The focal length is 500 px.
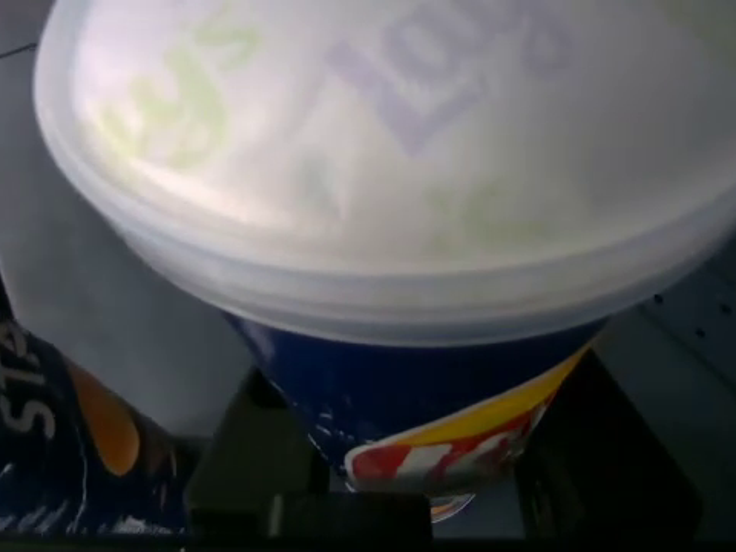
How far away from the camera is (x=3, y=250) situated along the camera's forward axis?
0.294 m

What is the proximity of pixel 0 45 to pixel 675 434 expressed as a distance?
565mm

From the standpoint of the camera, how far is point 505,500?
0.205 meters

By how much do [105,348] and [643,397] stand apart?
0.857 feet

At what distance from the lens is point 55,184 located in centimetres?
32.4

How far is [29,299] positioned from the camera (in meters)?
0.273

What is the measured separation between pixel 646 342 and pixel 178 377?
22.9 cm

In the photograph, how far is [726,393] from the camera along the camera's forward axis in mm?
229

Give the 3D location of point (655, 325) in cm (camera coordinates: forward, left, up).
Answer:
(24.9, -14.3, -2.5)

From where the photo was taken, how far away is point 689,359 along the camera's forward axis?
0.239 meters

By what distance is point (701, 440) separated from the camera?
21.8 centimetres

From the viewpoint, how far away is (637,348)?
0.796ft

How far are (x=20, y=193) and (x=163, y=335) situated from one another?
15.7 centimetres

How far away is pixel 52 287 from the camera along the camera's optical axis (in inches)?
10.91

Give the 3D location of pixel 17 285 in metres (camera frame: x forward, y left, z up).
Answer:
(0.279, 0.195, -0.006)

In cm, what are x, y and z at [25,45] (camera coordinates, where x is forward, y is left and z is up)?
(42.8, 29.3, 19.8)
